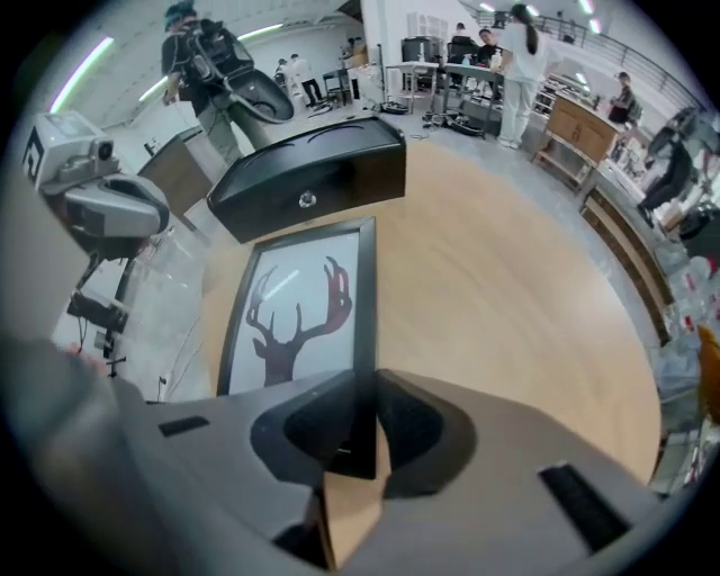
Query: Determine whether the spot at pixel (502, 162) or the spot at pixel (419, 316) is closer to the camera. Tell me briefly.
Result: The spot at pixel (419, 316), it seems.
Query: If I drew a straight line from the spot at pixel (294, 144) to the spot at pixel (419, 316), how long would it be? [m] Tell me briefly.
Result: Estimated: 0.28 m.
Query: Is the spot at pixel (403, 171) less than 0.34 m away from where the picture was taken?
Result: yes
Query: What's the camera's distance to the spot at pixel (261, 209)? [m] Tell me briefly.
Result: That's 0.18 m.
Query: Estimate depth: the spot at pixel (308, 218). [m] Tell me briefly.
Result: Around 0.21 m.
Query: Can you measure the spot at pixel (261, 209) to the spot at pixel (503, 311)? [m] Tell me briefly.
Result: roughly 0.29 m
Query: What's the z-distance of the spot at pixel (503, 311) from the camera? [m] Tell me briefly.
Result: Roughly 0.14 m from the viewpoint.
